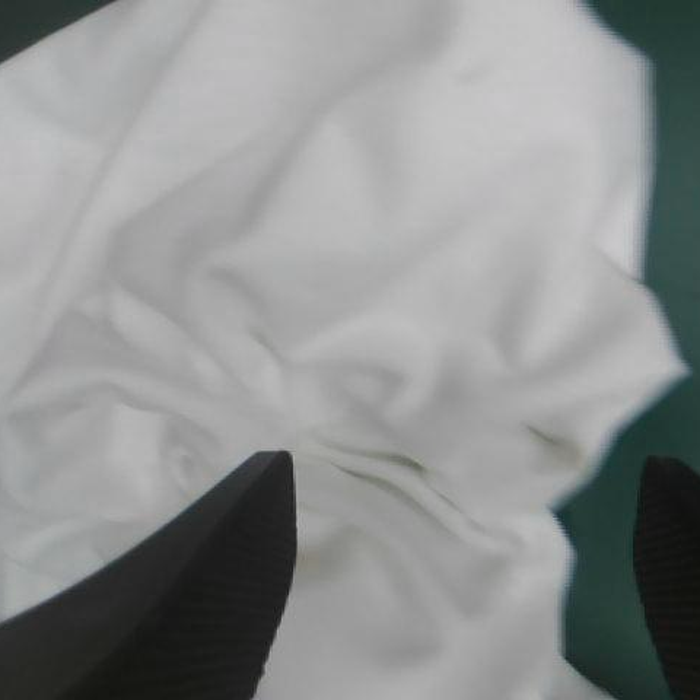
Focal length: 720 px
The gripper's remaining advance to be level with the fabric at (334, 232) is 9.9cm.
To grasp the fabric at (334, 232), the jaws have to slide left.
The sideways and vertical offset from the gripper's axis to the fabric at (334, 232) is 3.7cm to the left and 2.2cm up.
